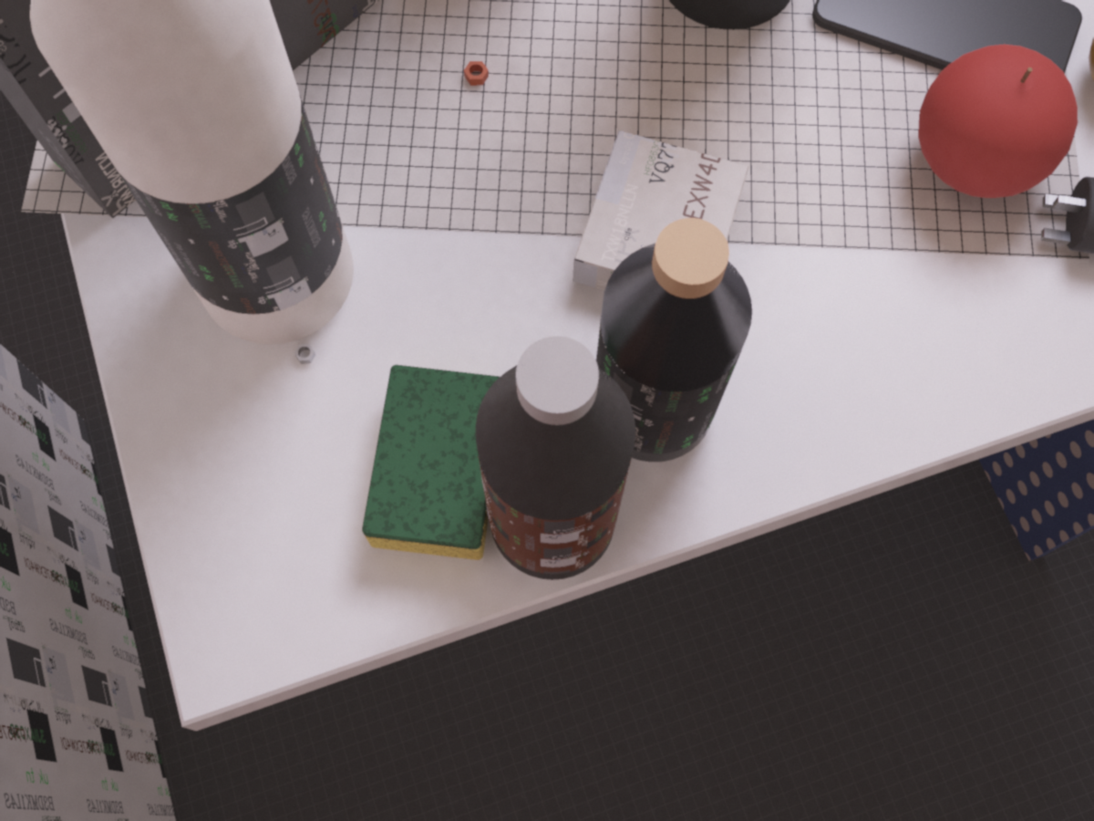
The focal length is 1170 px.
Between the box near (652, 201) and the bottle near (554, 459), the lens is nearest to the bottle.
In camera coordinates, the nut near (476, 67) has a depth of 28.0 inches.
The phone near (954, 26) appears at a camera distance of 28.2 inches.
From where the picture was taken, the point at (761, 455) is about 24.9 inches away.
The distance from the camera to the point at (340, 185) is 27.0 inches.
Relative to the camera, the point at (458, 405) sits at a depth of 23.9 inches.
